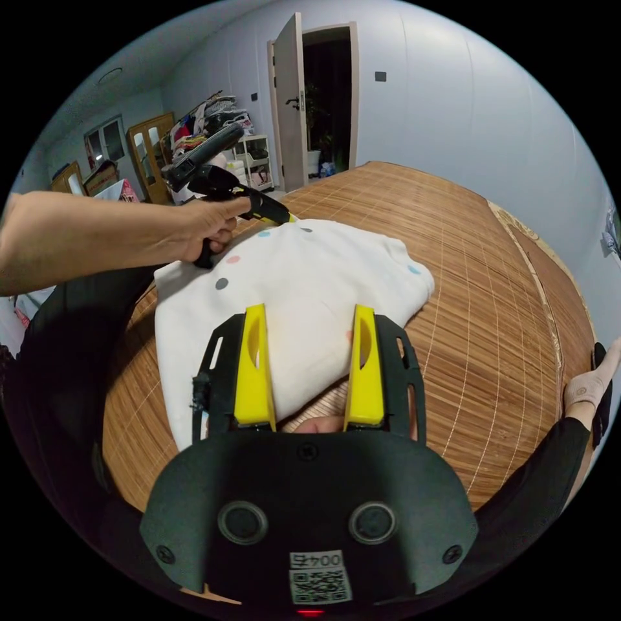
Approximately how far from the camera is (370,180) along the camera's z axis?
68.0 cm

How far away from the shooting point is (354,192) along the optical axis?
1.801ft

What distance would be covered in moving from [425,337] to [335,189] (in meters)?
0.592

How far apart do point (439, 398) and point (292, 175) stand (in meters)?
2.590

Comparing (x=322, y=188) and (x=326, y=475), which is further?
(x=322, y=188)

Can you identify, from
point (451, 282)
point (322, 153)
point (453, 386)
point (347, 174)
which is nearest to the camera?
point (453, 386)

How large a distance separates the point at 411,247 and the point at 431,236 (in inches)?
4.24

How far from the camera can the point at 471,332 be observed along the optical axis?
228mm

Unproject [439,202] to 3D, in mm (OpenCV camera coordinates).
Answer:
(539, -479, 566)

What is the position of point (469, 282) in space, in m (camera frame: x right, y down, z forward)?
(0.329, -0.068, 0.291)

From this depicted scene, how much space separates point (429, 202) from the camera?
1.794 ft

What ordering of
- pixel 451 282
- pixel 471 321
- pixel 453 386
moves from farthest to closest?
pixel 451 282 → pixel 471 321 → pixel 453 386

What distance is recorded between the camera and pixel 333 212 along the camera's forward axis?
44.8 centimetres

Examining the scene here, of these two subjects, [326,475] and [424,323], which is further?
[424,323]

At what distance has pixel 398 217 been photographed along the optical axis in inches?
17.38

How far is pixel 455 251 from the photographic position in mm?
350

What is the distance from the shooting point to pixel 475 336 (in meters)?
0.223

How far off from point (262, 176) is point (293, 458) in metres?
3.049

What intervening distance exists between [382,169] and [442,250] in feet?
3.040

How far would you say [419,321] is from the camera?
0.246 metres

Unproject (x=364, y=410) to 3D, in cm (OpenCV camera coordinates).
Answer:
(2.0, 3.8, 6.4)
